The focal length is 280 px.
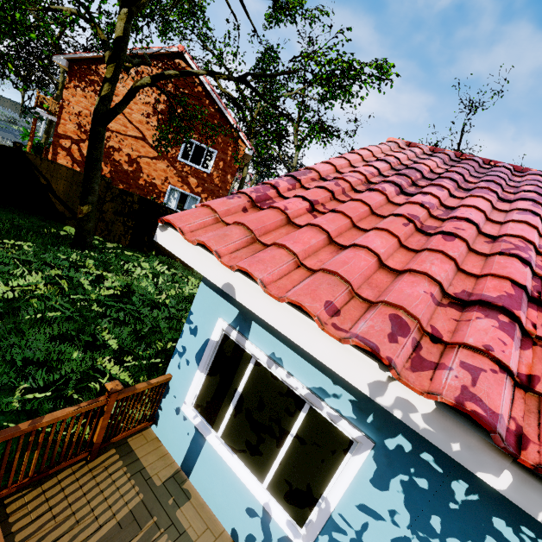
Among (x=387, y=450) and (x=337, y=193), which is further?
(x=337, y=193)

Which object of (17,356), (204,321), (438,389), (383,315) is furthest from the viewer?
(17,356)

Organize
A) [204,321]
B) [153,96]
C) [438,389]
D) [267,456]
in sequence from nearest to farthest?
1. [438,389]
2. [267,456]
3. [204,321]
4. [153,96]

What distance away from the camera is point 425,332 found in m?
1.99

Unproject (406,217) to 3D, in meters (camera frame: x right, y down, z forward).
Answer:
(1.58, -0.62, 3.21)

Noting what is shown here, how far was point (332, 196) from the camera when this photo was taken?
3.72 m

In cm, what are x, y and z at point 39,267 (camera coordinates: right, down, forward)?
(-670, -11, 797)

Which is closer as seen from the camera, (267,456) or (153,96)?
(267,456)

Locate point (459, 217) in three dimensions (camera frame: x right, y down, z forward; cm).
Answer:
(225, -65, 330)

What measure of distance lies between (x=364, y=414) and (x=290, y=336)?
3.44ft

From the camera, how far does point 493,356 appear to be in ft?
5.71

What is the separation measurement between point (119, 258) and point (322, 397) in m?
11.0

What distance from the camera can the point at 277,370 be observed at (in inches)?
113

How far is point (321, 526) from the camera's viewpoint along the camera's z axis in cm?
257

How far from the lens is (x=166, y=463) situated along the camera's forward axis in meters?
3.62

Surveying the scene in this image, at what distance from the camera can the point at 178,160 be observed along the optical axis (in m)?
16.7

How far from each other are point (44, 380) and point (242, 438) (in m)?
4.27

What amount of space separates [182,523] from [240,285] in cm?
287

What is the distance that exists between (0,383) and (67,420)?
4.35 ft

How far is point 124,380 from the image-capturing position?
17.6ft

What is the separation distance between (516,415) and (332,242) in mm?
1866

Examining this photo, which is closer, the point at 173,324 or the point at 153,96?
the point at 173,324

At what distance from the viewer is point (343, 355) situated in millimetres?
1904
